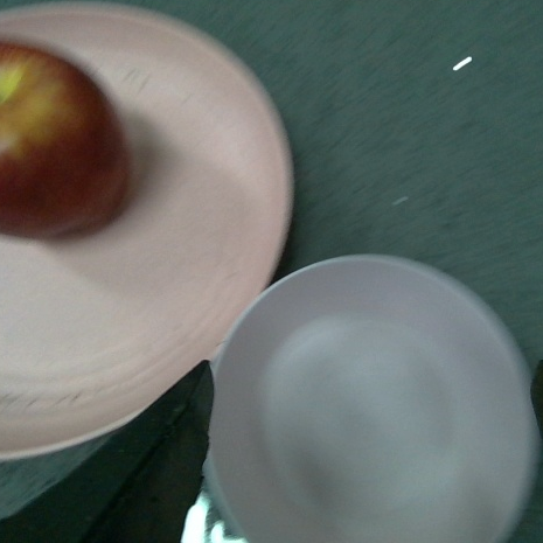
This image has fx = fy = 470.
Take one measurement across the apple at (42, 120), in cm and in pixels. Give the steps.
Actual span ≈ 7.9 cm
Edge pixels: (42, 47), (42, 237)
Span in pixels = 237 − 47 = 190 px
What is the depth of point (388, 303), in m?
0.200
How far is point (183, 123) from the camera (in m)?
0.258
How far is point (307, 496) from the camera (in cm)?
19.4
